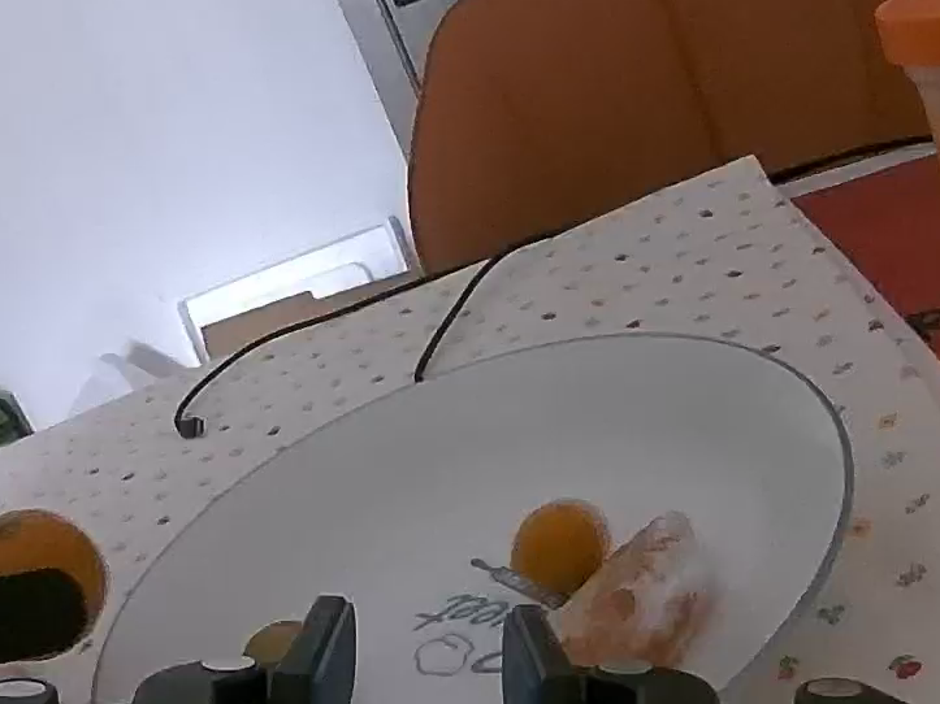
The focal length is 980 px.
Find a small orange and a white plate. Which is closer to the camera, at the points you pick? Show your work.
Small orange: at (558, 550), depth ≈ 25.7 cm
White plate: at (384, 508), depth ≈ 32.0 cm
Depths: 25.7 < 32.0
Answer: small orange
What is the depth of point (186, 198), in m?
1.816
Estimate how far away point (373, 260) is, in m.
1.819
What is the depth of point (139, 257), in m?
1.873
